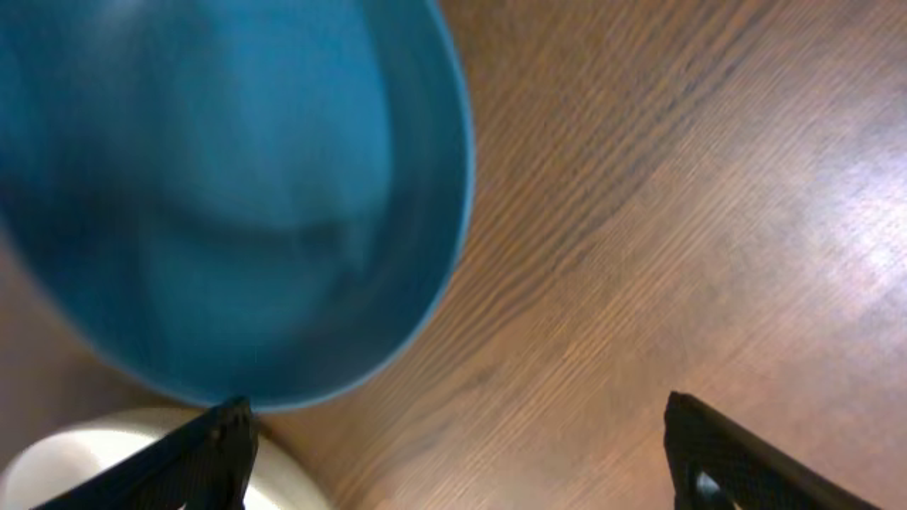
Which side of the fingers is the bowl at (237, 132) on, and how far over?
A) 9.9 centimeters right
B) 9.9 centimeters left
B
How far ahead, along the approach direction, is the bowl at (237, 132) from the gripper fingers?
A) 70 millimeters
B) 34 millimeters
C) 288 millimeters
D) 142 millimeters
D
